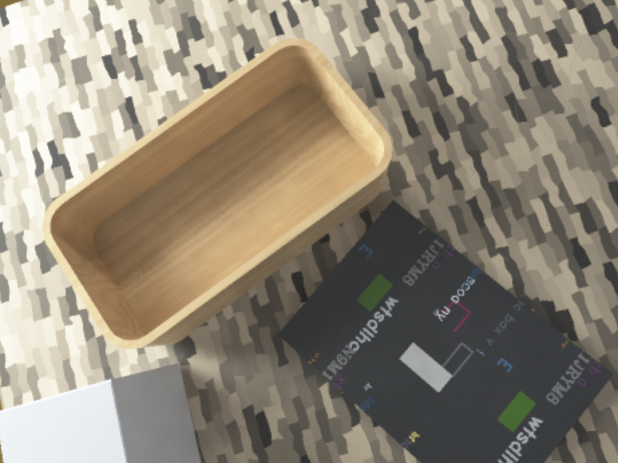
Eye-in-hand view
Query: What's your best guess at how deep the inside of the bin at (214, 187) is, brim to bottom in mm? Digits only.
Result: 57
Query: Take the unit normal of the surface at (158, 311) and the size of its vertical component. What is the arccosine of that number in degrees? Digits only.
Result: 0
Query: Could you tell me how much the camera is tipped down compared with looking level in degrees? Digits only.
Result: 76
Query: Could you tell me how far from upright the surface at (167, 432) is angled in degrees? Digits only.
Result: 0
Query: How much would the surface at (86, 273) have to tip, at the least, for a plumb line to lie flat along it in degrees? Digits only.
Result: 0
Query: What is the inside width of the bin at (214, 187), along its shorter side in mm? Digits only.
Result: 130
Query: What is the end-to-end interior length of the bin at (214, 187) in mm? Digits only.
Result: 259
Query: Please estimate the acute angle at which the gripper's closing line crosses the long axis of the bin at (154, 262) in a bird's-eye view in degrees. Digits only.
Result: 35
